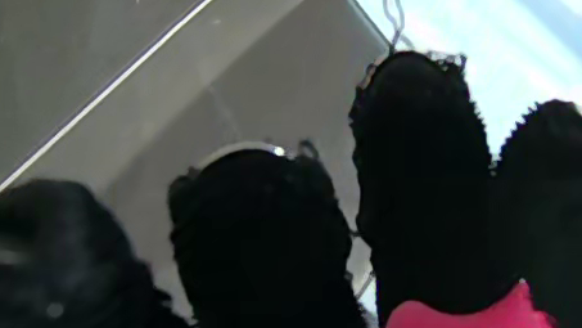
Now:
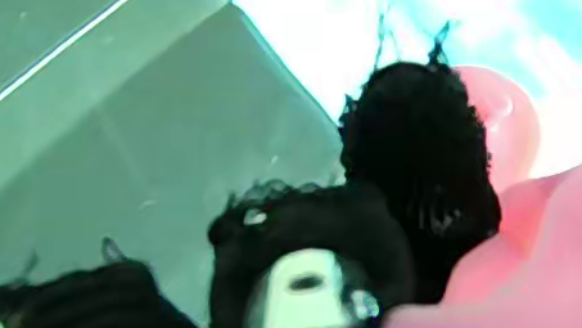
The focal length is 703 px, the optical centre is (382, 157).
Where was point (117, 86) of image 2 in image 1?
[227, 66]
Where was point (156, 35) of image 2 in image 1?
[261, 14]
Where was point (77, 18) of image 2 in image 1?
[188, 0]
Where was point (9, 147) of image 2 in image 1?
[130, 127]
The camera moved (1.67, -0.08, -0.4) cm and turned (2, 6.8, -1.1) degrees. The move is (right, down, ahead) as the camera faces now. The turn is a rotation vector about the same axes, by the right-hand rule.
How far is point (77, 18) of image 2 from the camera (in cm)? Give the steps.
Match in image 1: (188, 0)
Lens distortion: small
Corrected for the turn = (188, 0) rotated by (-2, -6.8, 1.1) degrees = (100, 15)
Parallax in x = 100 - 77 = 23 px
Pixels from centre = 100 - 382 = -282 px
Depth = (focal length * move right - pixels from centre * move ahead) / parallax = (703 * 1.67 - (-282) * (-0.4)) / 23 = (1174.01 - 112.8) / 23 = 1061.21 / 23 = 46.1 cm
